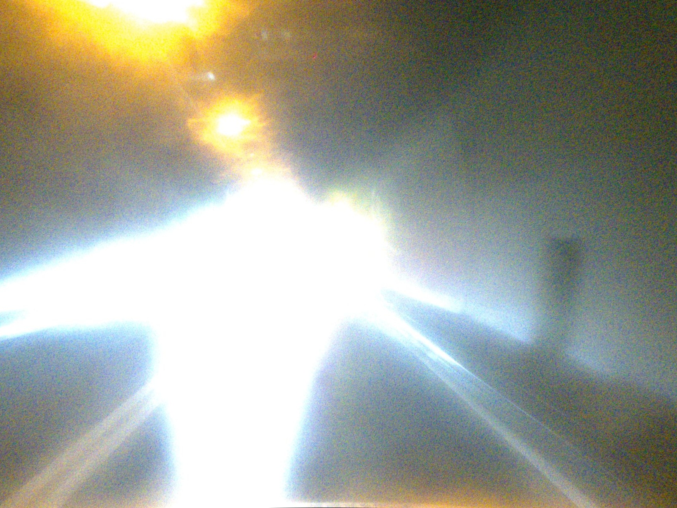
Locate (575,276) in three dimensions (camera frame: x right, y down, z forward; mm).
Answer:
(3442, 306, 9993)

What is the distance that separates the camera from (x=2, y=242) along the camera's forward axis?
1547 cm

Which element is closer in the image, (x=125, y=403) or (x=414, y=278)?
(x=125, y=403)

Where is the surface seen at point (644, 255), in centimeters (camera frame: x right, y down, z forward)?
(328, 1, 739)

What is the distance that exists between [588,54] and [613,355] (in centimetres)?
338

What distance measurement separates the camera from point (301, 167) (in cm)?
7374

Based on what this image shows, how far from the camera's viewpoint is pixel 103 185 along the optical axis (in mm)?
22199

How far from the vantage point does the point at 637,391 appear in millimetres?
6842

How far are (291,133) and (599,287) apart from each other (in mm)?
66599

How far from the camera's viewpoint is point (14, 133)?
1520 centimetres

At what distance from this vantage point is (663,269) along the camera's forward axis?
6.97 metres

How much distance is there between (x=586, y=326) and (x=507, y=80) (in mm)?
4309

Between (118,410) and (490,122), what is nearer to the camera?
(118,410)

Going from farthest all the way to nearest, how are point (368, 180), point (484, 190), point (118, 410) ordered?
point (368, 180) > point (484, 190) > point (118, 410)

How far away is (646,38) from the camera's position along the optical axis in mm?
6767

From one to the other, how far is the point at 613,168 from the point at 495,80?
387 centimetres

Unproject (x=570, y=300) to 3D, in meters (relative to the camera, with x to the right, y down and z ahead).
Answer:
(3.38, 0.65, 10.05)

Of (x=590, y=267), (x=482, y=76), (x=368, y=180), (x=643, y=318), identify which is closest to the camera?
(x=643, y=318)

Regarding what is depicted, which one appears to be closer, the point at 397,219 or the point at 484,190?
the point at 484,190

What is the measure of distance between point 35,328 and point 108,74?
5082 millimetres

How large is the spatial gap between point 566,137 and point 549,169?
77cm

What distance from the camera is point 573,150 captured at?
29.8 feet

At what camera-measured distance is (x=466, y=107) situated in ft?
44.4
